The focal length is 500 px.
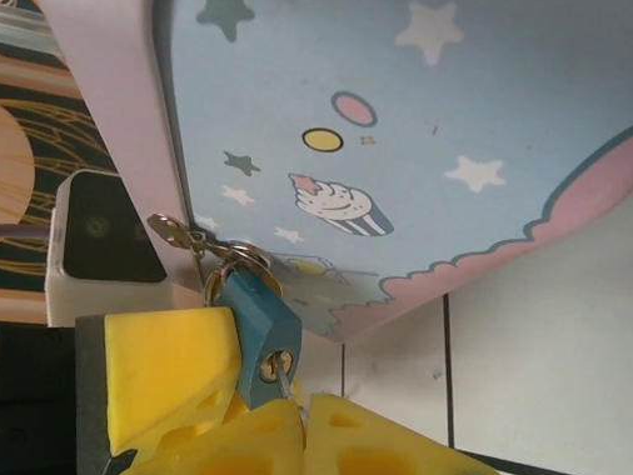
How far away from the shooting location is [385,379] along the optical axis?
0.245 m

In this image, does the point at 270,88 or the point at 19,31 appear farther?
the point at 19,31

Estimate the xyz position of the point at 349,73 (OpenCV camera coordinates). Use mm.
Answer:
(4, -21, 63)

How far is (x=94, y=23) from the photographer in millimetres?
64

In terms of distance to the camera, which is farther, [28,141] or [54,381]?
[28,141]

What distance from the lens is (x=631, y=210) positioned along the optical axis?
139mm

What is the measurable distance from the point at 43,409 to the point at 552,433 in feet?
0.524

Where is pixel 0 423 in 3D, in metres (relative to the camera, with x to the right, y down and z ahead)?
(-0.097, 0.057, 0.145)

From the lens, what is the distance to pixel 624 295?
5.41 inches

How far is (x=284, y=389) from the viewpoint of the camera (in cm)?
11.7

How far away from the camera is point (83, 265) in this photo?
0.180 m

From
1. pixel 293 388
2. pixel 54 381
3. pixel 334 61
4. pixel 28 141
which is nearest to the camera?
pixel 334 61

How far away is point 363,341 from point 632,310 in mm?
154

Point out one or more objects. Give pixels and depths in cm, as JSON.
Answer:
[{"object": "tin", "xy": [419, 100], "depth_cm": 6.3}]

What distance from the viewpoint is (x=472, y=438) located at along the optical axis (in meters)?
0.184

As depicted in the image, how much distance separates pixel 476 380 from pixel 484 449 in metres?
0.024

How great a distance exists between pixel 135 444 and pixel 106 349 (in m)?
0.025

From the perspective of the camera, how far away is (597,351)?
0.142 metres
